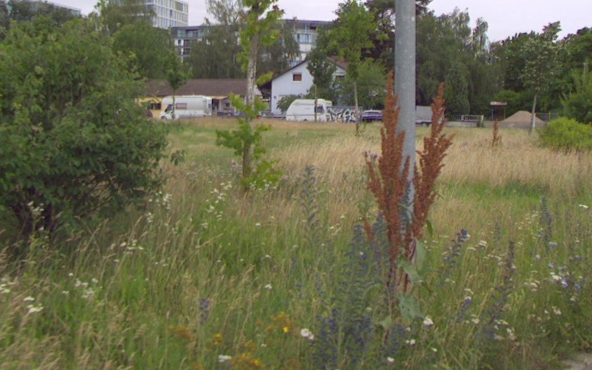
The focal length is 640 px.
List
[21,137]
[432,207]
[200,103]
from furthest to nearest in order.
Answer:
[200,103]
[432,207]
[21,137]

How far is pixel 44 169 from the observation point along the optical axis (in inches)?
183

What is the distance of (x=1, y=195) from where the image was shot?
491 cm

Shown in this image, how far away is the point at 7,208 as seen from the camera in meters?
5.32

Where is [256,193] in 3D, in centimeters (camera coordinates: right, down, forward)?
(-45, 9, 736)

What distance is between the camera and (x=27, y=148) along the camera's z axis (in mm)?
4695

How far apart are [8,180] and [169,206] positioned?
171 centimetres

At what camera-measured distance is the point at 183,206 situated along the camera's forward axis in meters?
6.99

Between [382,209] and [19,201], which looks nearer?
[19,201]

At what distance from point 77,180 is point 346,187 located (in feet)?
9.42

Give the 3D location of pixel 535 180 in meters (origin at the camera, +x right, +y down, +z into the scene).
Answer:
(3.97, -0.11, 11.23)

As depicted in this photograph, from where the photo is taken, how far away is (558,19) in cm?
3237

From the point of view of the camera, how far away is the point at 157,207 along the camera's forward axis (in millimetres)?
6534

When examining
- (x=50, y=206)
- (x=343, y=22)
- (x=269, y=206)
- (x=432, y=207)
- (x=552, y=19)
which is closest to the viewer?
(x=50, y=206)

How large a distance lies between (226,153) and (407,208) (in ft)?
33.6

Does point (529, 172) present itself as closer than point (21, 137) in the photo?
No

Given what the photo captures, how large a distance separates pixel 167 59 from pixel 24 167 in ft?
138

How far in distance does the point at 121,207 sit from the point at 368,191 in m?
3.66

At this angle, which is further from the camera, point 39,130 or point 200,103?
point 200,103

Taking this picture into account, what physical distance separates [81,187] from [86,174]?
2.79ft

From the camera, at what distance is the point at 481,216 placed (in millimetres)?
7887

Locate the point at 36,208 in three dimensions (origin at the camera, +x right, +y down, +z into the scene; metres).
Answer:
(-2.25, 0.20, 5.44)

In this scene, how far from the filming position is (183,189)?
7986 millimetres
